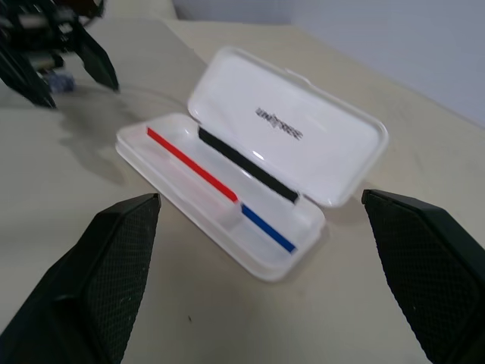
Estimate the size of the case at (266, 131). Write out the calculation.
Physical size ≈ 16.2 cm
Opposite edges: (189, 217), (310, 83)
Size in the image = √((310 − 189)² + (217 − 83)²) = 181 px
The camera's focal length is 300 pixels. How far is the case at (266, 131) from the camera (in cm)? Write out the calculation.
Depth = focal length × physical size ÷ size in the image = 300 × 16.2 ÷ 181 = 26.9 cm
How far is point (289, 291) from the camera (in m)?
0.213
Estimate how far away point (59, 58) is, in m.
0.267
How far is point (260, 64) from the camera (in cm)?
29.6
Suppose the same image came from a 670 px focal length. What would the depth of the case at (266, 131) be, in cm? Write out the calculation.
Depth = focal length × physical size ÷ size in the image = 670 × 16.2 ÷ 181 = 60.0 cm
